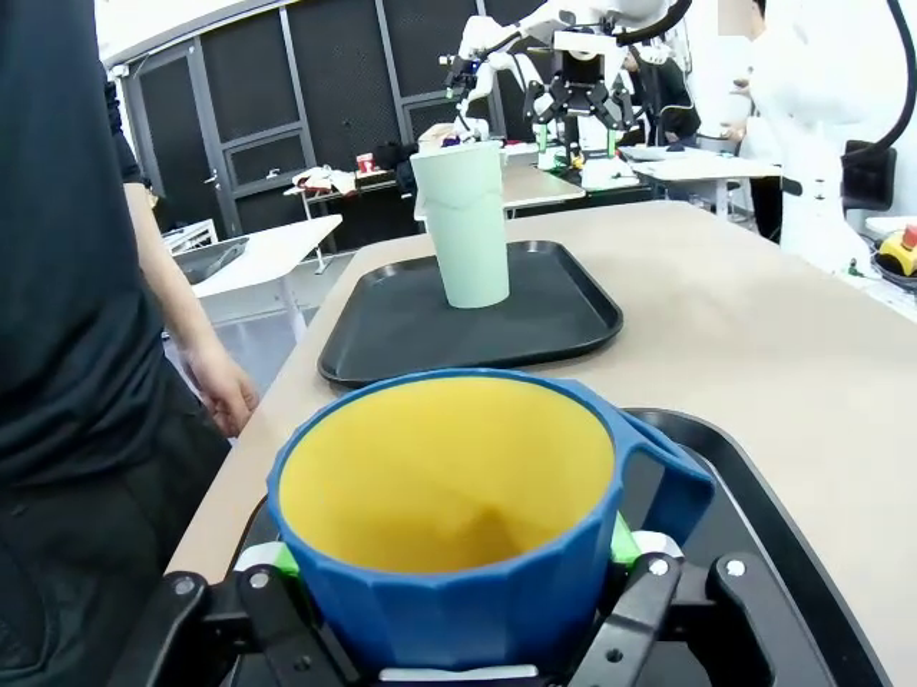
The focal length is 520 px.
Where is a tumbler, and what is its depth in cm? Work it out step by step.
Pixel: (463, 223)
Edges: (427, 231), (505, 220)
Apparent size = √((505 - 427)² + (231 - 220)²) = 79 px
True size ≈ 7.7 cm
Depth = focal length · true size / apparent size = 520 · 7.7 / 79 = 50.7 cm
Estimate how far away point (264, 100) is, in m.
4.179
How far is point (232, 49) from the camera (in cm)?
393.6
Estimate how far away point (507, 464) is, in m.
0.133
